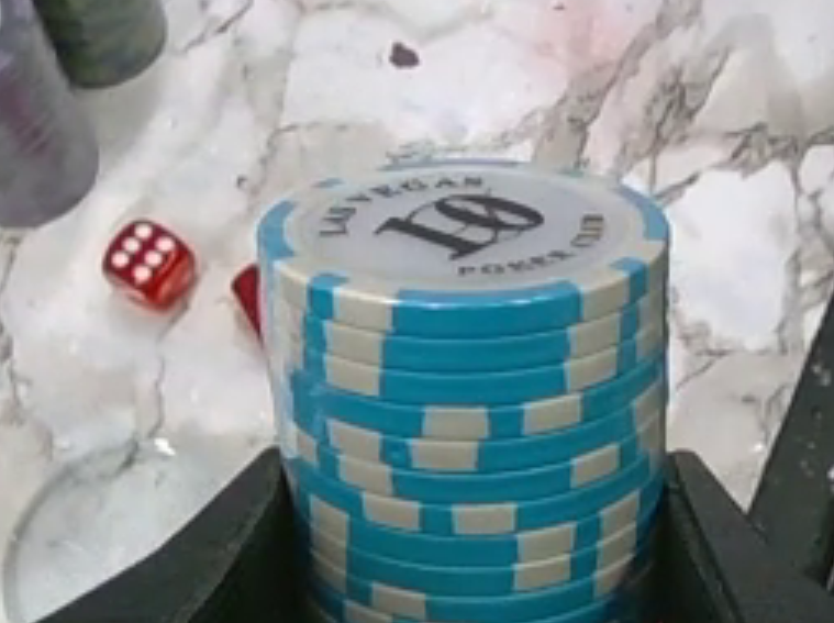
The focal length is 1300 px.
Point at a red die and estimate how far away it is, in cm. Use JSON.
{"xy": [146, 255], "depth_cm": 32.8}
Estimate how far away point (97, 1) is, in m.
0.33
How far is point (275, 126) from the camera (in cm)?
36.4
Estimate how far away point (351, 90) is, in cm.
37.0
